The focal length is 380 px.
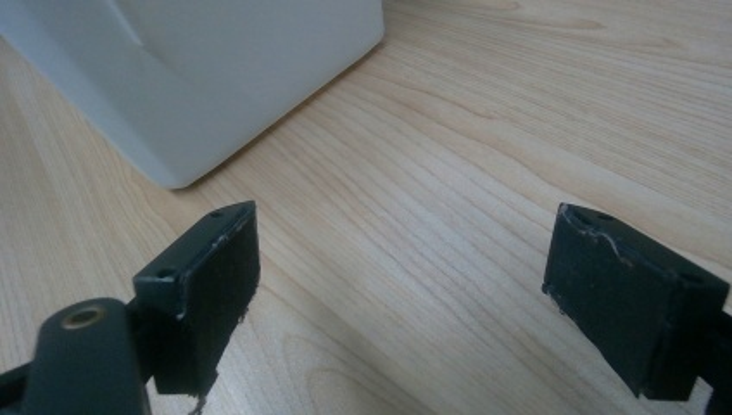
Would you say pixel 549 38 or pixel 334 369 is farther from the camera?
pixel 549 38

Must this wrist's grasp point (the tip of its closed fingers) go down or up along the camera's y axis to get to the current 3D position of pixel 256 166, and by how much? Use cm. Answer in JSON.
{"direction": "up", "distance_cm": 2.9}

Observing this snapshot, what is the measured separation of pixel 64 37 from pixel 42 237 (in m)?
0.111

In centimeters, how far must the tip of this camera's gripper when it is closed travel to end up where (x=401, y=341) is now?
3.6

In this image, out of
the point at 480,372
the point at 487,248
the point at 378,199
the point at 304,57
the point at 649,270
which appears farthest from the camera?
the point at 304,57

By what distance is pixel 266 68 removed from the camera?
172 millimetres

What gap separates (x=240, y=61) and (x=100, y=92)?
2.15 inches

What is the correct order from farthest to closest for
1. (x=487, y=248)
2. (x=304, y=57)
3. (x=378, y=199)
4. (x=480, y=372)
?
(x=304, y=57), (x=378, y=199), (x=487, y=248), (x=480, y=372)

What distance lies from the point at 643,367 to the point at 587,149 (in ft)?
0.362

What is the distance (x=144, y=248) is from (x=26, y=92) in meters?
0.214

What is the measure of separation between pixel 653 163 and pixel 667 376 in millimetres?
110

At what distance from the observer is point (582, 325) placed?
0.272 feet

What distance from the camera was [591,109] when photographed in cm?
16.8

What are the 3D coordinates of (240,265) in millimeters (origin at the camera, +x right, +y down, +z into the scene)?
(-29, 13, 88)

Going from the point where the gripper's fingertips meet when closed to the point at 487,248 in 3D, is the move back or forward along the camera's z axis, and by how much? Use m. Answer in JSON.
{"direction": "forward", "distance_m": 0.024}

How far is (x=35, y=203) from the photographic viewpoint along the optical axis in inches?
7.74

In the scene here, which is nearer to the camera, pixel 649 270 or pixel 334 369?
pixel 649 270

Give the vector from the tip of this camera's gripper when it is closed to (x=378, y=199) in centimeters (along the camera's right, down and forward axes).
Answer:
(-0.3, -1.2, 4.5)

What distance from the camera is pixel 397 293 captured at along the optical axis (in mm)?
132

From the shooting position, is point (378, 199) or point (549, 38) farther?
point (549, 38)

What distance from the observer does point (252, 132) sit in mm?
184

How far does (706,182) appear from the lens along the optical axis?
13.7 centimetres

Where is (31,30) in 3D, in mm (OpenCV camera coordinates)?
(-101, -54, 113)

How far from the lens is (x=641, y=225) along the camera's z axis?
13.1 cm

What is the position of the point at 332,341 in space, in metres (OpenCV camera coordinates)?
(-0.011, 0.045, 0.125)

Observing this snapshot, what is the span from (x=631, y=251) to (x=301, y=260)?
10.8 cm

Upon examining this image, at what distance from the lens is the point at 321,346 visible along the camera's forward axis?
12.5 centimetres
